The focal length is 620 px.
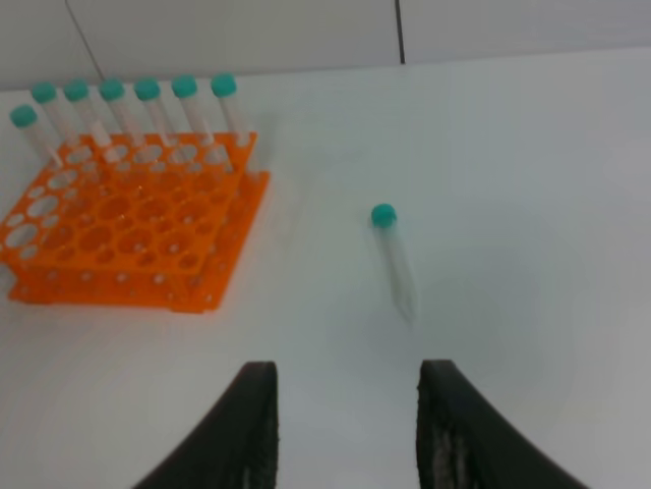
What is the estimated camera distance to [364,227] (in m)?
0.53

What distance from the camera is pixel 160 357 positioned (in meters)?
0.47

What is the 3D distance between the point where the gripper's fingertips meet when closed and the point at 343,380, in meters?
0.32

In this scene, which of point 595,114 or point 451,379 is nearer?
point 451,379

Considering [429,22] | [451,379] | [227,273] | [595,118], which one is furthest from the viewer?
[429,22]

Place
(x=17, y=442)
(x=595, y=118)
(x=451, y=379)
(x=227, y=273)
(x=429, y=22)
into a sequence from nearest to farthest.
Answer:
(x=451, y=379) → (x=17, y=442) → (x=227, y=273) → (x=595, y=118) → (x=429, y=22)

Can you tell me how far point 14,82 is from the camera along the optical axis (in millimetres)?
801

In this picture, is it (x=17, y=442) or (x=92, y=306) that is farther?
(x=92, y=306)

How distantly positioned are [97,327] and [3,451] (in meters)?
0.11

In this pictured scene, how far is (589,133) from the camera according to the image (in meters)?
0.57

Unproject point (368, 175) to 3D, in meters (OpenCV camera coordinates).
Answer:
(0.038, -0.065, 0.575)

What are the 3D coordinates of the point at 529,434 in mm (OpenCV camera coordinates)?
(125, 117, 387)

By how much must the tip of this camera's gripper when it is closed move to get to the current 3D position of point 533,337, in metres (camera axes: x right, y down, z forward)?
(0.140, 0.034, 0.312)

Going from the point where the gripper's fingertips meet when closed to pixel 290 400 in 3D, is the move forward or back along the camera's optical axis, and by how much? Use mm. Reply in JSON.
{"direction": "forward", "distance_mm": 309}

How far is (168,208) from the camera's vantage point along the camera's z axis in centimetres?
51.2

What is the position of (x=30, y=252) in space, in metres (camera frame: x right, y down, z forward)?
(-0.256, 0.006, 0.538)

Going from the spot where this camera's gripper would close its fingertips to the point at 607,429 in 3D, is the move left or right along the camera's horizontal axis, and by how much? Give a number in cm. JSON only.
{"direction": "right", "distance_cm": 16.8}

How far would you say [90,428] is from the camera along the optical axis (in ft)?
1.44

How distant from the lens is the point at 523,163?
554 mm

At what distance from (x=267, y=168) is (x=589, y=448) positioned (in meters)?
0.37

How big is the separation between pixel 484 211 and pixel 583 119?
0.493 ft

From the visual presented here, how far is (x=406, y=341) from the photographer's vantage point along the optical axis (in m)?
0.45

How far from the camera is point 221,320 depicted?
0.49 meters

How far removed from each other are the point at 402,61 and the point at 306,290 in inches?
12.86

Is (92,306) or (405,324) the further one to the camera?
(92,306)

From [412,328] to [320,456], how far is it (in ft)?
0.37

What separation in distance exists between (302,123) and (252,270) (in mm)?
200
